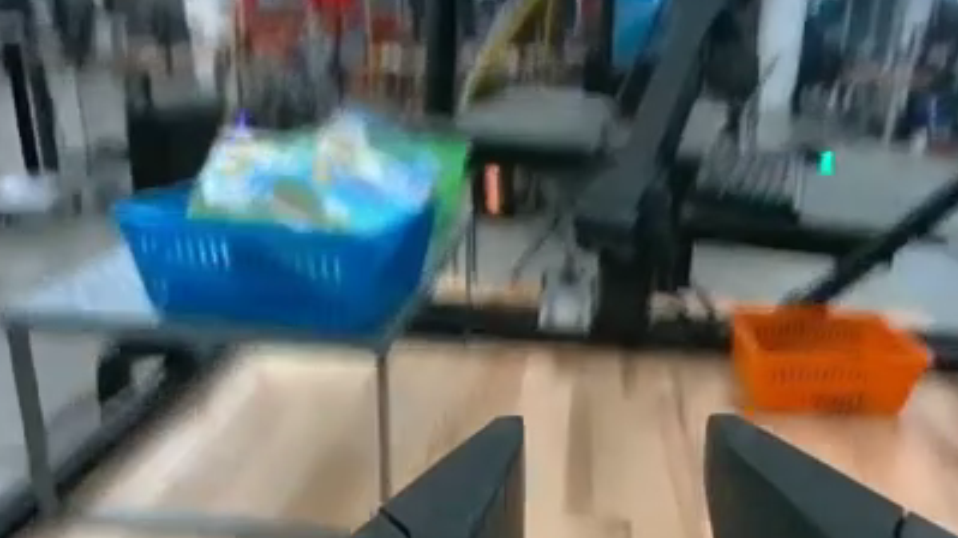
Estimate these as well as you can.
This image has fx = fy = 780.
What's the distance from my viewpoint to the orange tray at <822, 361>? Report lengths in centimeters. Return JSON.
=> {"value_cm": 63.0}
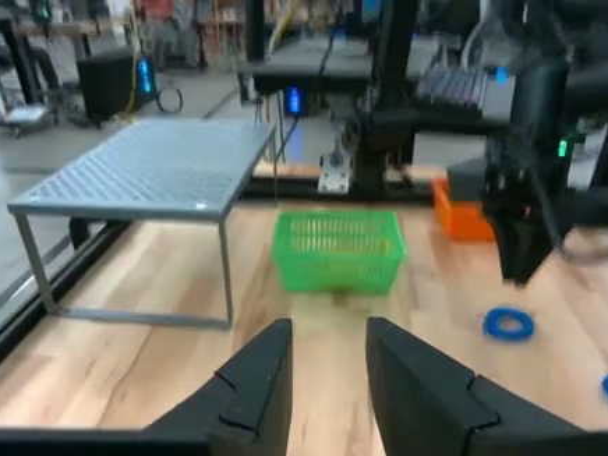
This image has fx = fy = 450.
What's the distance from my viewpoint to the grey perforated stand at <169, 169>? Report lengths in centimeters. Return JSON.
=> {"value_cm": 50.7}
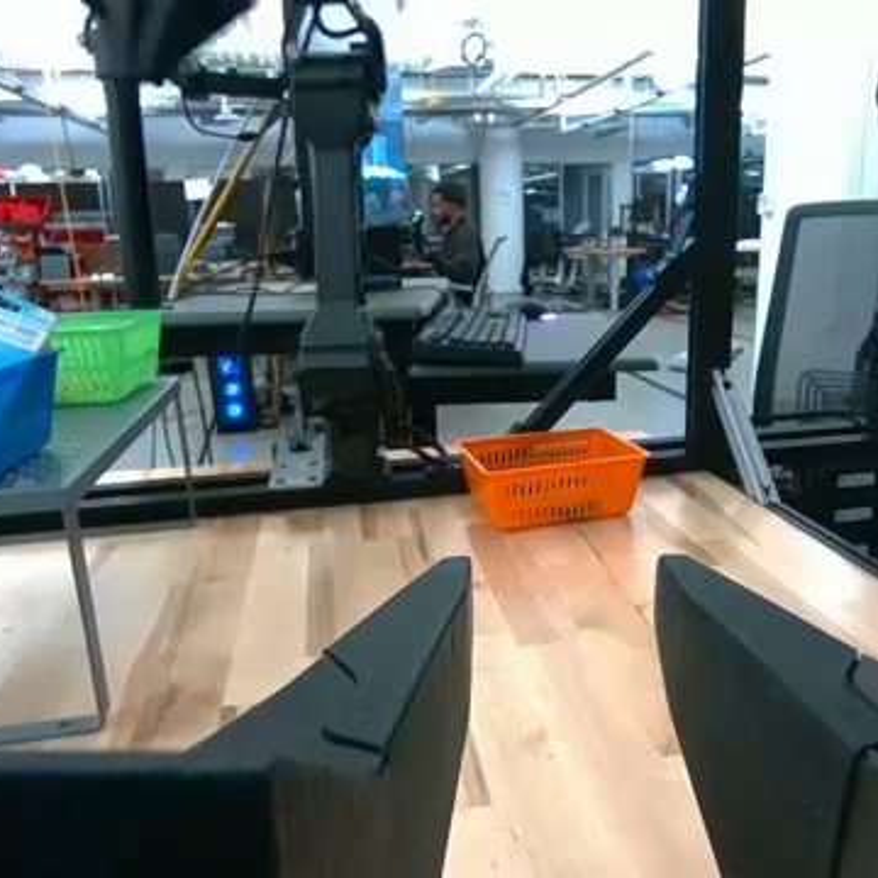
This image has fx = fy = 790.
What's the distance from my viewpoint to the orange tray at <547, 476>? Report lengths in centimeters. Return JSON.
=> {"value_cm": 66.4}
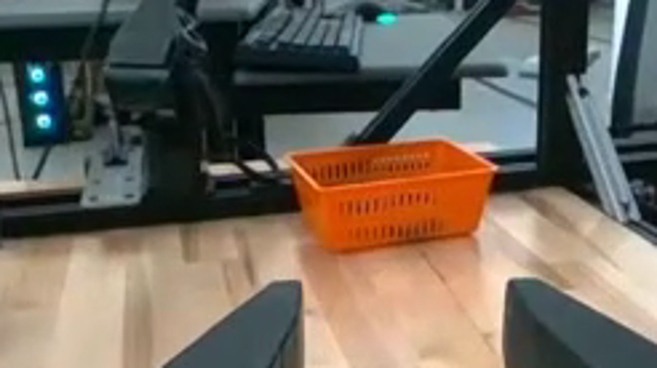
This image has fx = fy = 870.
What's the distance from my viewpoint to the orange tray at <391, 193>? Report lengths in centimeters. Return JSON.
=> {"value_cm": 66.5}
